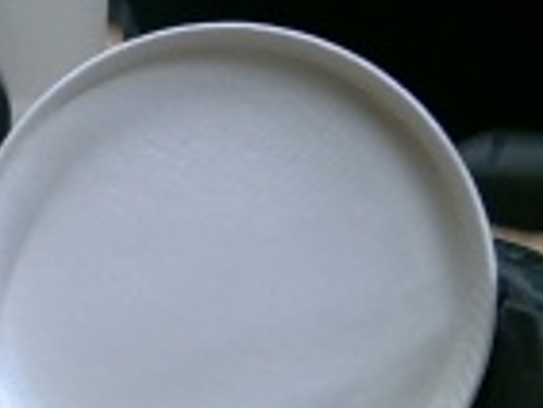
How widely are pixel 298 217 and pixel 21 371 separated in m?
0.04

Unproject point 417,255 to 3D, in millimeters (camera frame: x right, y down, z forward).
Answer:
(16, 6, 96)

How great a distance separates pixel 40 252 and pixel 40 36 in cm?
14.9

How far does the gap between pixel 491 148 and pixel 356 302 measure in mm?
105

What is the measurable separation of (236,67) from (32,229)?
29mm

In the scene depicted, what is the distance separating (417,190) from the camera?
97mm

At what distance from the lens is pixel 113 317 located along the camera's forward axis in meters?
0.09

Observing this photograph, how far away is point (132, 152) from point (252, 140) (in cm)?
1.4

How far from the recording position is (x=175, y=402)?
3.52 inches

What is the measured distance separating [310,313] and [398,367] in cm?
1.1

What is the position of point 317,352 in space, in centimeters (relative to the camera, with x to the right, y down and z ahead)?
(0.5, 1.6, 9.3)

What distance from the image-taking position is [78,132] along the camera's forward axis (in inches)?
3.69

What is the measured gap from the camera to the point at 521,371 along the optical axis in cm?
8.9

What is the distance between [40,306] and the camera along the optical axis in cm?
9.0

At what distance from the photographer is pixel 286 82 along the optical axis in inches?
3.85

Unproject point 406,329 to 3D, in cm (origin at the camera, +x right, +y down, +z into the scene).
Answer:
(1.4, 1.4, 9.4)

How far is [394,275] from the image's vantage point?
9.5 cm

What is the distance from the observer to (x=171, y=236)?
0.09 meters
